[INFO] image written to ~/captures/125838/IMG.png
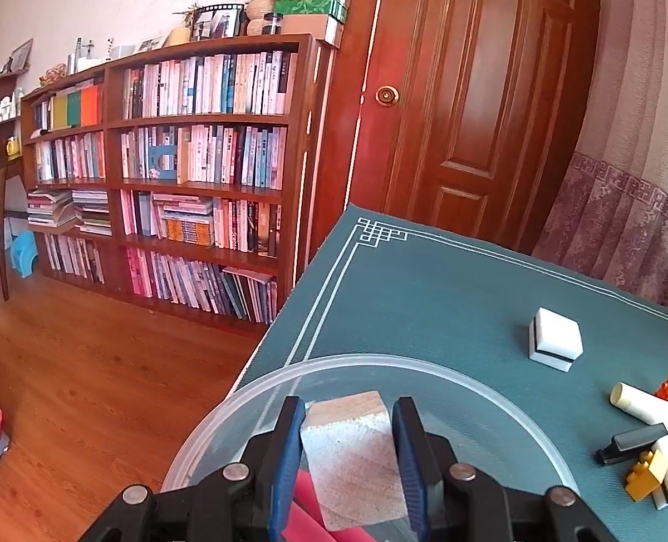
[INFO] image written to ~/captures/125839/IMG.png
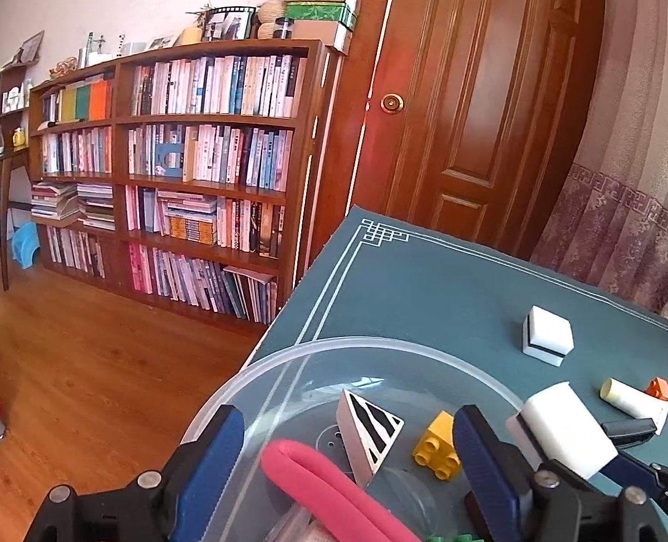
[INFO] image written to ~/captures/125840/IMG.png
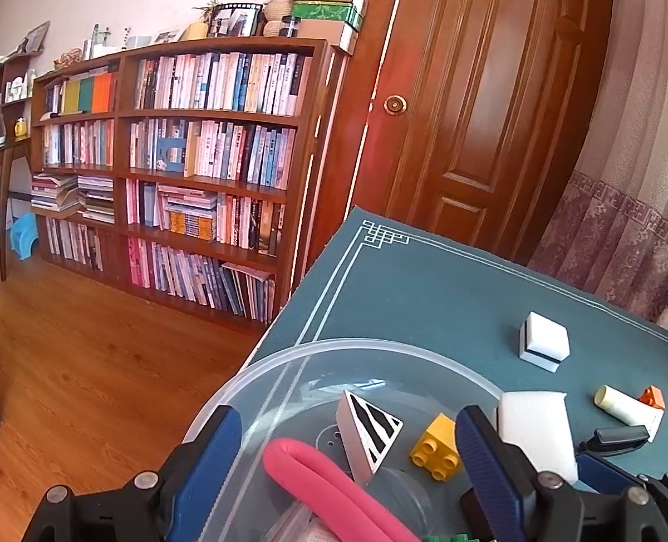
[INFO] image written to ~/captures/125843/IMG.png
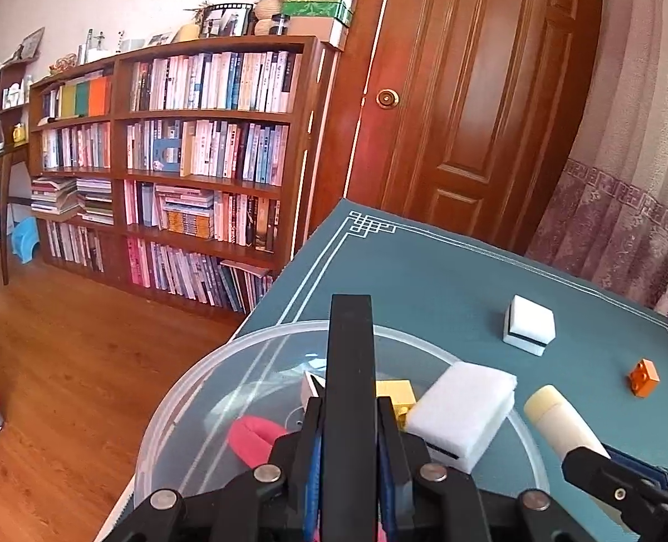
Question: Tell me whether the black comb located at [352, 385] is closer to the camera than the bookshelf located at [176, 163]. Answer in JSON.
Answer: {"estimate": true}

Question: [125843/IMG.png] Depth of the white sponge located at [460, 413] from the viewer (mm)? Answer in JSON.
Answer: {"estimate_mm": 170}

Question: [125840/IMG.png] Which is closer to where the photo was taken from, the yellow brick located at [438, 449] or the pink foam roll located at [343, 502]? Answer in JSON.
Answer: {"estimate": "pink foam roll"}

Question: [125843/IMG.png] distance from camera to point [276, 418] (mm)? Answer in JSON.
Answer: {"estimate_mm": 197}

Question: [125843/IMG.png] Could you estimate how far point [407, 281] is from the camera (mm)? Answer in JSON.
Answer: {"estimate_mm": 374}

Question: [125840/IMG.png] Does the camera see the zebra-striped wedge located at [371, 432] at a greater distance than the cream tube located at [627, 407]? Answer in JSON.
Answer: {"estimate": false}

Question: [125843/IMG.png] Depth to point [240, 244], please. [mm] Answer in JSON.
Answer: {"estimate_mm": 1253}

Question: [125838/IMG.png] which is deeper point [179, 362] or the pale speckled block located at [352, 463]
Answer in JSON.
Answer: {"estimate": "point [179, 362]"}

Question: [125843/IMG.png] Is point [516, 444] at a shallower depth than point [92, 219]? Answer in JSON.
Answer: {"estimate": true}

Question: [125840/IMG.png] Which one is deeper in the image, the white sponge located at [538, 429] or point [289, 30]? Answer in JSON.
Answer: {"estimate": "point [289, 30]"}

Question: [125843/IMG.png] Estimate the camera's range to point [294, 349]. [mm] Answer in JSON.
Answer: {"estimate_mm": 226}

